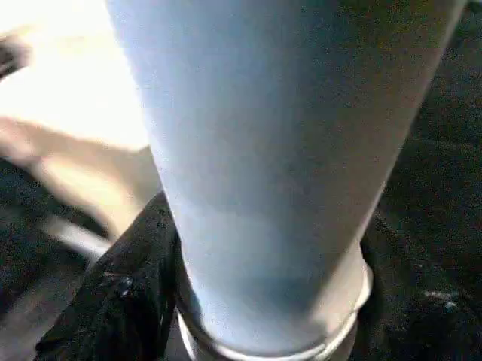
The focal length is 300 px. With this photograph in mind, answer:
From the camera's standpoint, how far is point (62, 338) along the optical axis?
0.054 meters

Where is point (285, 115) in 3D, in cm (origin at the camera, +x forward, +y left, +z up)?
(4.2, -0.6, 1.0)

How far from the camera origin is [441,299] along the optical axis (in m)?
0.060

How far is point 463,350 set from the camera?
5.6cm

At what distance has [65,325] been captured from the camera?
5.7 centimetres

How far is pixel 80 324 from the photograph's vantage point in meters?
0.057

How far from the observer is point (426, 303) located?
2.43 inches

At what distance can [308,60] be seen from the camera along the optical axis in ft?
0.123

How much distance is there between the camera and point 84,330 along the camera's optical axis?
56 mm

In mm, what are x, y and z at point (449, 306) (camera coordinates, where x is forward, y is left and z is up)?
(59, -42, -25)

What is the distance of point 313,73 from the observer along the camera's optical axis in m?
0.038
